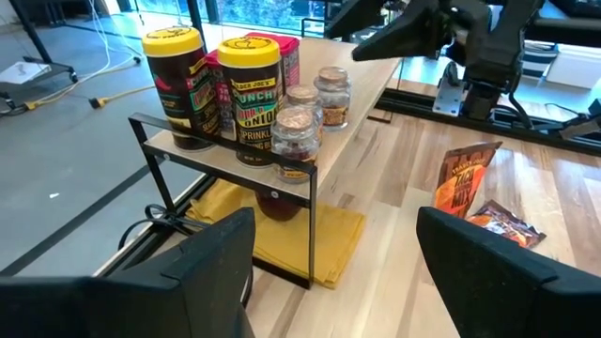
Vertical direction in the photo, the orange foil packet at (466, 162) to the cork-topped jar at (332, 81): up.
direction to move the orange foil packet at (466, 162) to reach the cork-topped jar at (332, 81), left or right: left
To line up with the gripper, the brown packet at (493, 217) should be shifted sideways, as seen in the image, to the left.
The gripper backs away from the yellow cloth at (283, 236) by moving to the right.
